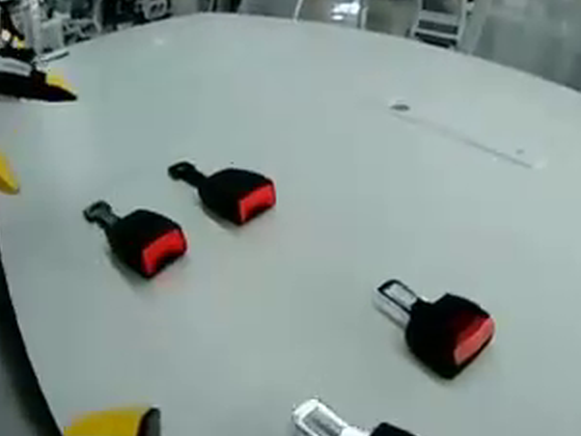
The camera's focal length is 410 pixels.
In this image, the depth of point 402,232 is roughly 37 cm.
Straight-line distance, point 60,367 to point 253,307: 16 cm.
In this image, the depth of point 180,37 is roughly 129 cm.
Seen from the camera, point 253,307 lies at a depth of 30 cm.
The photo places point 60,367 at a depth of 26 cm.
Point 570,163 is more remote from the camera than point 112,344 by 23 cm.
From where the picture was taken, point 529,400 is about 22 cm away.
